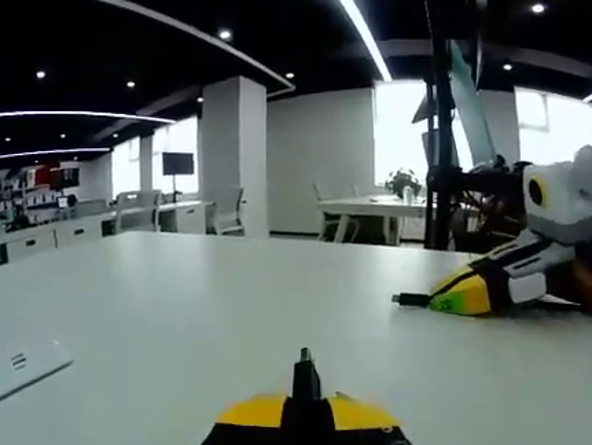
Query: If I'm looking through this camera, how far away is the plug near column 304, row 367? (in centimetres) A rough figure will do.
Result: It's about 12 cm away.
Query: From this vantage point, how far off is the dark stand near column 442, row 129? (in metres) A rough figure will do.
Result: Maybe 0.55 m.
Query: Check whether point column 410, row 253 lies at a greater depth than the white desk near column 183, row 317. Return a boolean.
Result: True
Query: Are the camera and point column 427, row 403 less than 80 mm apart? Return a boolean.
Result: False
